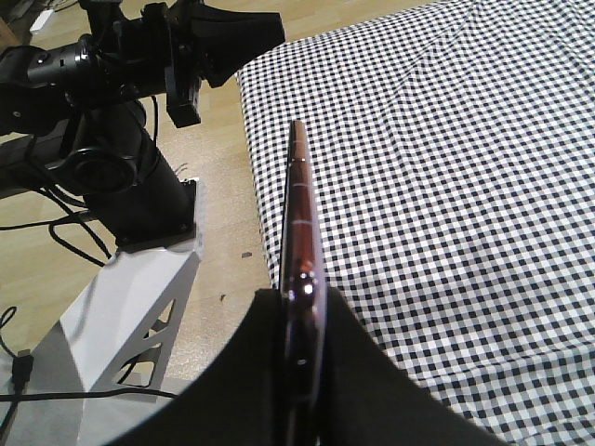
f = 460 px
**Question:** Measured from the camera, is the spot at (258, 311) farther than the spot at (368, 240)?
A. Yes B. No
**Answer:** B

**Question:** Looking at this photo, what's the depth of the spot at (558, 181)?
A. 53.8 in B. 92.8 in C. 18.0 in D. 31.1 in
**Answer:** D

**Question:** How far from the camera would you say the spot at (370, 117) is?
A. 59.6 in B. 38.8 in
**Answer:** B

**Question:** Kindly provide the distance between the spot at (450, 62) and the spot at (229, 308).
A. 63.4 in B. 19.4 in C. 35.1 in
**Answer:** C

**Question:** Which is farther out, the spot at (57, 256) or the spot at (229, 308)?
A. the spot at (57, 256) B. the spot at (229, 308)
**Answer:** A

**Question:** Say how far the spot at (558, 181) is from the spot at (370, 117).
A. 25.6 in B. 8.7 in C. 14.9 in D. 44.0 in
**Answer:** C

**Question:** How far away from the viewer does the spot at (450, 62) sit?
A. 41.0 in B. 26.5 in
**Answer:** A

